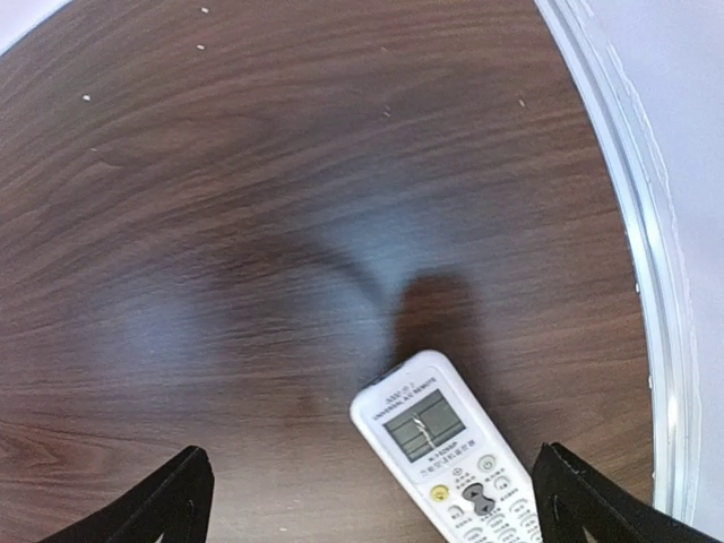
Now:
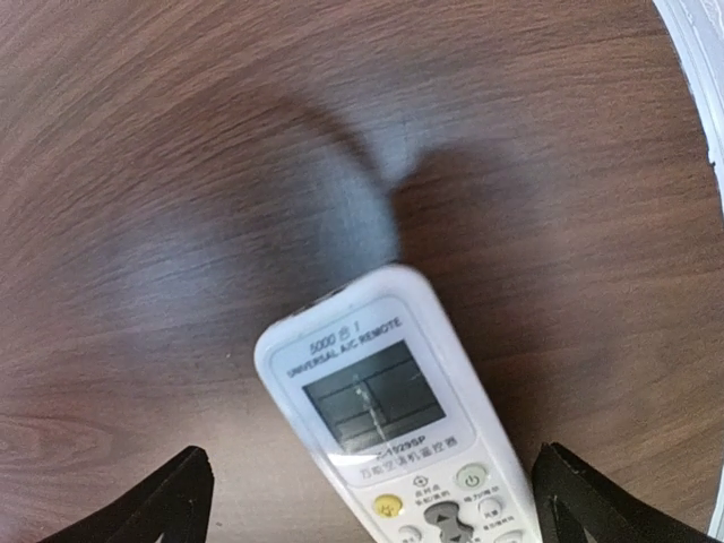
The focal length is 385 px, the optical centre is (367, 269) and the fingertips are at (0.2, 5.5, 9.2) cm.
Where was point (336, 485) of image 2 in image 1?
[406, 485]
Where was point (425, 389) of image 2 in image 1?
[453, 414]
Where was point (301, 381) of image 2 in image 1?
[381, 421]
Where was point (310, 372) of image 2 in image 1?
[387, 415]
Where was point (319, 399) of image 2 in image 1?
[393, 430]
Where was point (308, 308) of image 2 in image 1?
[382, 379]
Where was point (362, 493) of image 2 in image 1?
[423, 487]
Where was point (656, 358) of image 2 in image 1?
[597, 410]
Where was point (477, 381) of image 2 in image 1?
[482, 409]
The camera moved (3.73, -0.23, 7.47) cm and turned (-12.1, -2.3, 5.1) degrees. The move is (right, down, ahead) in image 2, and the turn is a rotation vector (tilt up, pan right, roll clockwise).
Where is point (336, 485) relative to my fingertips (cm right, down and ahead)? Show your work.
In image 1: (406, 485)
Lens distortion: large, but it has little effect on this depth
With the camera's turn undone = (406, 485) rotated by (12.1, 2.3, -5.1) degrees = (432, 385)
Shift in y = 385 - 485 = -100 px
Pixels from centre = 385 - 269 = 116 px
Depth = (focal length * move down - pixels from centre * move ahead) / shift = (385 * (-0.23) - 116 * 7.47) / (-100) = (-88.55 - 866.52) / (-100) = -955.07 / (-100) = 9.6 cm
Right of the camera ~ -0.8 cm
Down from the camera ~ 6.1 cm
From the fingertips = (right, down, depth) - fingertips = (-0.8, 6.1, 9.6) - (0.2, 5.5, 9.2) = (-1.0, 0.6, 0.4) cm
Between the fingers? yes
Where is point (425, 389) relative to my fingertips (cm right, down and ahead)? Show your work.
In image 1: (453, 414)
Lens distortion: too large to triangulate
Estimated depth ~ 8.7 cm
Right of the camera = (x - centre x) * depth / focal length = (425 - 367) * 8.7 / 385 = 1.3 cm
Down from the camera = (y - centre y) * depth / focal length = (389 - 269) * 8.7 / 385 = 2.7 cm
From the fingertips = (right, down, depth) - fingertips = (1.3, 2.7, 8.7) - (0.2, 5.5, 9.2) = (1.1, -2.8, -0.5) cm
Between the fingers? no
